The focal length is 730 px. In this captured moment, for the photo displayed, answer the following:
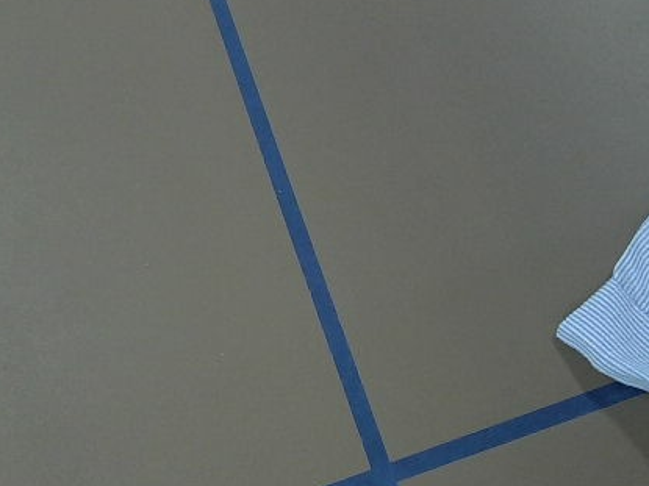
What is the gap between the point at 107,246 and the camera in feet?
1.374

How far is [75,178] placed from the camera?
17.16 inches

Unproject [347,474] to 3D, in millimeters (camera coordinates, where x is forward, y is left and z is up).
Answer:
(359, -12, -116)

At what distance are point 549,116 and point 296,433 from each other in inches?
8.75

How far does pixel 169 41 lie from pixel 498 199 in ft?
0.732

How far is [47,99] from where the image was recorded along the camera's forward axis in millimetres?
458

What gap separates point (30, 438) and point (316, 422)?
155mm

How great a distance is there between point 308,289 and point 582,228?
5.88 inches

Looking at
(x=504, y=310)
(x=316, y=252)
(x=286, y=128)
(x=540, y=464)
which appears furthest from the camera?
(x=286, y=128)

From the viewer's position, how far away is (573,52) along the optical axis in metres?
0.419

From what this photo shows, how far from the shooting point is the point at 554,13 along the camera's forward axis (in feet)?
1.407

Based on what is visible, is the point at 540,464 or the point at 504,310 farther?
the point at 504,310

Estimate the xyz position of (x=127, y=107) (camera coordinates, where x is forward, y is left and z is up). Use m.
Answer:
(0.448, 0.119, 0.082)

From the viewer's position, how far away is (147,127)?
0.441m

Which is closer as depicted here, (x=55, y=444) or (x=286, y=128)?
(x=55, y=444)

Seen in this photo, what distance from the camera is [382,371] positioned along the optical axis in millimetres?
374

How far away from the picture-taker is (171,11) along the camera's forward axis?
1.530ft

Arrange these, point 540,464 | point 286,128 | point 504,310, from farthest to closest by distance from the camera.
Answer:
point 286,128
point 504,310
point 540,464

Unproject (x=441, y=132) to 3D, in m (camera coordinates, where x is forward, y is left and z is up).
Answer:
(0.414, -0.066, 0.062)

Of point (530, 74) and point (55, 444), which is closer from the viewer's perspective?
point (55, 444)

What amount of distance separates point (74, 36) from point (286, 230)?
0.637 ft

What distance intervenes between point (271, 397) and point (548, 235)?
17.0 cm

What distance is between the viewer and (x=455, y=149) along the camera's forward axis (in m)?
0.409
